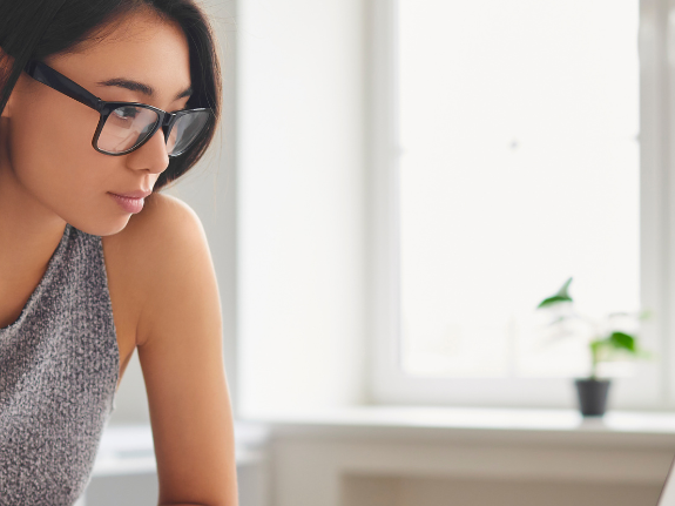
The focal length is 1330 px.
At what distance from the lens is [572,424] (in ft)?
8.13

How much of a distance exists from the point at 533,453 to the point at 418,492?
14.2 inches

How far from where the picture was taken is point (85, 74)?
1318 millimetres

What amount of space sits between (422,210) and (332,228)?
22 cm

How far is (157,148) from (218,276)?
1.46 meters

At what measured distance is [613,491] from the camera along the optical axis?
2.56 meters

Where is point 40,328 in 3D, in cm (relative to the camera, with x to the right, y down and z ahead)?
(-32, 8, 143)

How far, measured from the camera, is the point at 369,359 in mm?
3151

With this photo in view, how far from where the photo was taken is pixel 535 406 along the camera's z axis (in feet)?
9.62

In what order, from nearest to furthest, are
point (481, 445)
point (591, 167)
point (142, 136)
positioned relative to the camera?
1. point (142, 136)
2. point (481, 445)
3. point (591, 167)

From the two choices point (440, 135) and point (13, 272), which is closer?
point (13, 272)

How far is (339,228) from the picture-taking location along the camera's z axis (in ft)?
10.2

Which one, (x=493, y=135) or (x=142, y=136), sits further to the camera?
(x=493, y=135)

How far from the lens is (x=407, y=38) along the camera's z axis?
3.18 meters

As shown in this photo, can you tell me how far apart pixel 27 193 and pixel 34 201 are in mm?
12

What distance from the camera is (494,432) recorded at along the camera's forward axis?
8.11ft

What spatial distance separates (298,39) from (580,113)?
0.65m

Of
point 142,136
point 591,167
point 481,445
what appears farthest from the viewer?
point 591,167

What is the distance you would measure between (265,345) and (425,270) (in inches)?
18.4

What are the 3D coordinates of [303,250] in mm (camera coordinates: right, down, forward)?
(-77, -5, 2989)

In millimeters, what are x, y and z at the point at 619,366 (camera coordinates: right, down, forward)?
(603, 244, 2846)

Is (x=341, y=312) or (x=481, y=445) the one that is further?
(x=341, y=312)

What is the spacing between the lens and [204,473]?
1.43 meters
